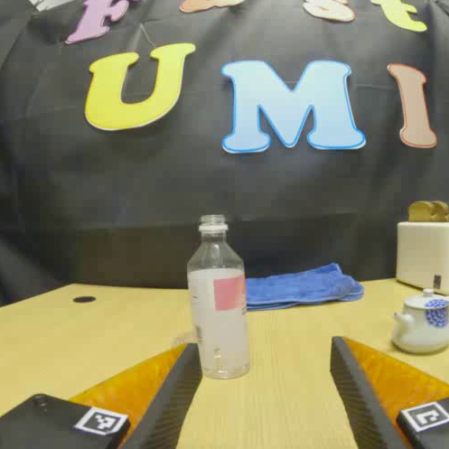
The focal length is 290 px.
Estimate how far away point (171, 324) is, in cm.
46.0
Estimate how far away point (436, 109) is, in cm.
73.2
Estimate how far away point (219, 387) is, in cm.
26.2
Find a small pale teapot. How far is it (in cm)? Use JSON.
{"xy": [423, 332], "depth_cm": 27.8}
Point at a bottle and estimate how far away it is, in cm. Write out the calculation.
Location: (214, 265)
Edges: (191, 298), (245, 295)
Size in the image = √((245 - 191)² + (298 - 295)²) = 54 px
True size ≈ 5.7 cm
Depth = focal length × true size / size in the image = 290 × 5.7 / 54 = 30.6 cm
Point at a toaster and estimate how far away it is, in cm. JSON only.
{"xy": [439, 247], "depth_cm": 50.9}
